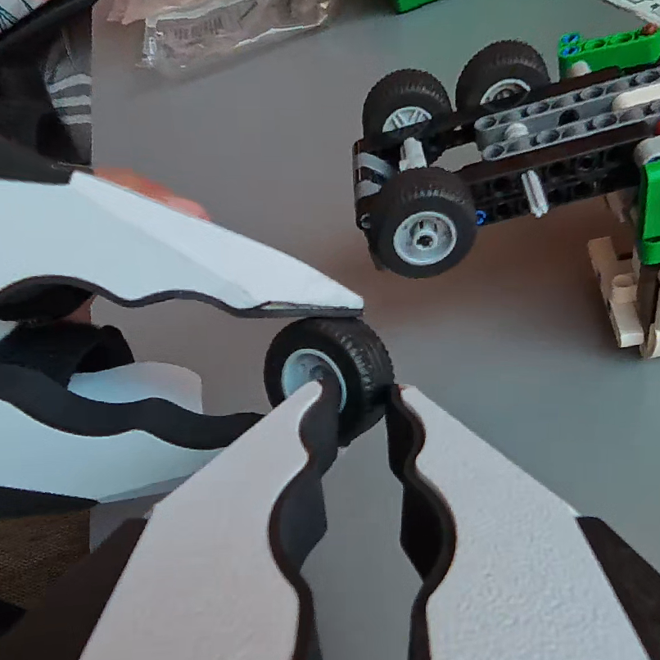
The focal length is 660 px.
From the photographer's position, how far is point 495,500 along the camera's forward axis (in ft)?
0.307

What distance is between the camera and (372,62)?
460 millimetres

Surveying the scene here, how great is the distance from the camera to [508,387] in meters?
0.252

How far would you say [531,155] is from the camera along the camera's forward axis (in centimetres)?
20.0

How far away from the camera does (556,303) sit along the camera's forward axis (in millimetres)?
274

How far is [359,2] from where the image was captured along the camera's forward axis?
0.524m

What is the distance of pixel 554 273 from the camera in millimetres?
287
